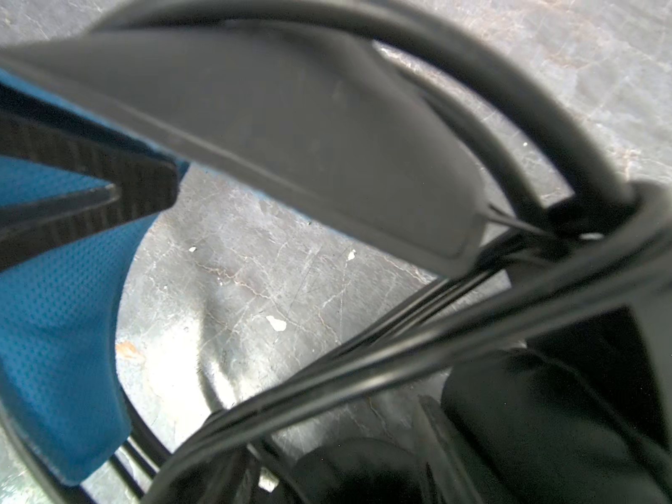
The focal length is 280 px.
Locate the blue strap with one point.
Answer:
(44, 326)

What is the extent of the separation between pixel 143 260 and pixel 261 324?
0.258 feet

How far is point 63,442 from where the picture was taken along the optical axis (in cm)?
9.6

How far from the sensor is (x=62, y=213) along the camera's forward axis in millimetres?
73

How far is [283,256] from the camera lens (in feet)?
0.531

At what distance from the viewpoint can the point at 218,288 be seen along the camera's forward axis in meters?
0.160

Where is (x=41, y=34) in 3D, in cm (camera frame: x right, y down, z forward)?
(-20.5, -14.2, 19.5)

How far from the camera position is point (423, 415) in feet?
0.275

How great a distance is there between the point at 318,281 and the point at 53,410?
0.110 meters

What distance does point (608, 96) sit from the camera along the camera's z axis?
17.1 centimetres

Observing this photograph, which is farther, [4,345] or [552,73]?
[552,73]

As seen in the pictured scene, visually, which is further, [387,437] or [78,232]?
[387,437]

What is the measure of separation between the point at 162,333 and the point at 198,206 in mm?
71

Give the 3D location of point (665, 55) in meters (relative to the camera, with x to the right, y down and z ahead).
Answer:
(0.205, -0.115, 0.174)

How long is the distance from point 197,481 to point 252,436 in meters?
0.015

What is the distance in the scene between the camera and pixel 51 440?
3.66 inches

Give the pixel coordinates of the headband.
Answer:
(313,130)

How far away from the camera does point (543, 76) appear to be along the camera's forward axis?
0.573 feet

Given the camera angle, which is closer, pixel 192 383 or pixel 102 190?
pixel 102 190
